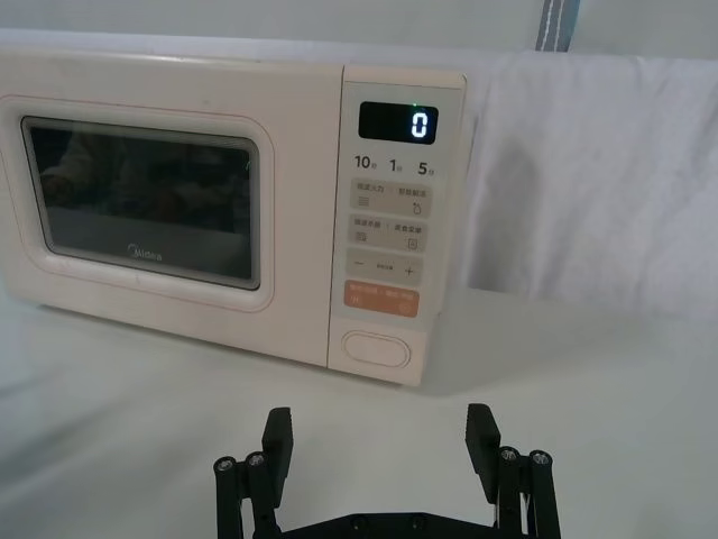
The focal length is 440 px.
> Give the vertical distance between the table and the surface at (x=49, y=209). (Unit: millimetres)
Around 114 millimeters.
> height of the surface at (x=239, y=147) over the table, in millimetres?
Around 189 millimeters.
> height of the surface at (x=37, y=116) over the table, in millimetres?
Around 196 millimeters.
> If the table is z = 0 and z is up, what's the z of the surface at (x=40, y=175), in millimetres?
Around 145 millimeters.
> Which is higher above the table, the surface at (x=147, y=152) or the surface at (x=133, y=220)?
The surface at (x=147, y=152).
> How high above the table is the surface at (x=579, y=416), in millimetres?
Around 0 millimeters.
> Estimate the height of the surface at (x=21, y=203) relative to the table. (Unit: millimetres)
Around 117 millimeters.
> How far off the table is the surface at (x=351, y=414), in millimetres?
Around 0 millimeters.
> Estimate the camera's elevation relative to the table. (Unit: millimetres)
Around 242 millimeters.
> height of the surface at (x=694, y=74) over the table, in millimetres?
Around 283 millimeters.
